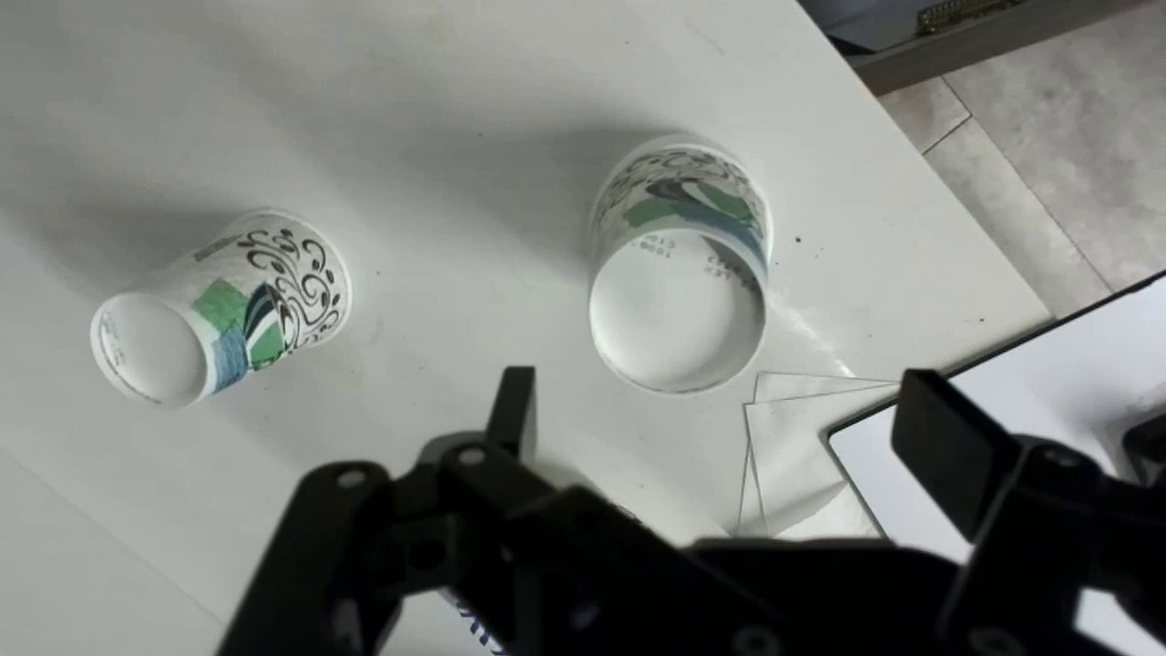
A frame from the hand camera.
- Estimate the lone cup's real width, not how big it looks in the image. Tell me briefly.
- The width of the lone cup is 6.7 cm.
